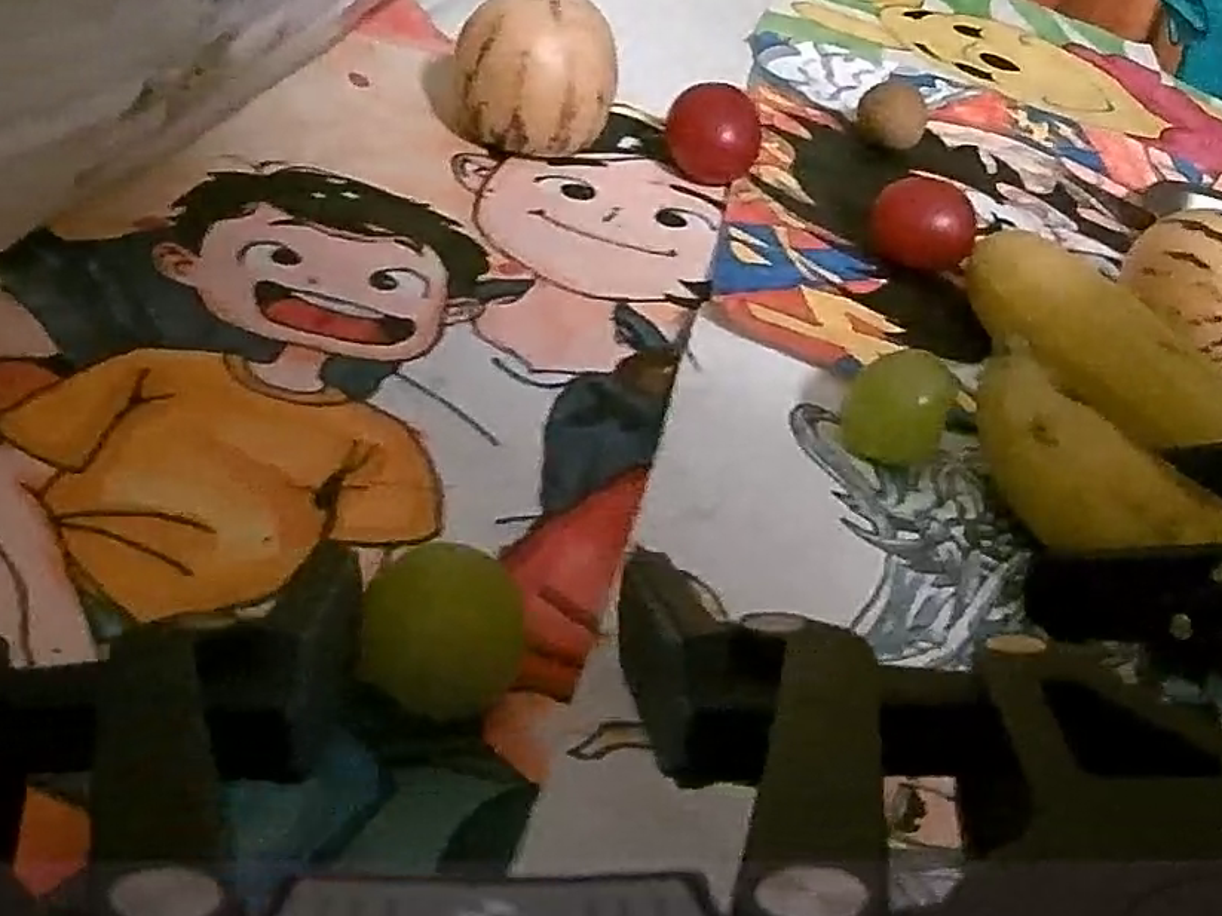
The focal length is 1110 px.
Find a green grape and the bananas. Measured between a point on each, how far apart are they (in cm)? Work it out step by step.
Green grape: at (441, 625), depth ≈ 15.1 cm
Bananas: at (1081, 423), depth ≈ 21.4 cm
Difference in the image plane ≈ 13.7 cm
Depth difference = 21.4 - 15.1 = 6.3 cm
Total distance = √(difference in the image plane² + depth difference²) = √(13.7² + 6.3²) = 15.1 cm
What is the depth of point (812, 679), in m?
0.092
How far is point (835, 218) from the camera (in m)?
0.340
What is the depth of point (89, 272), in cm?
22.8
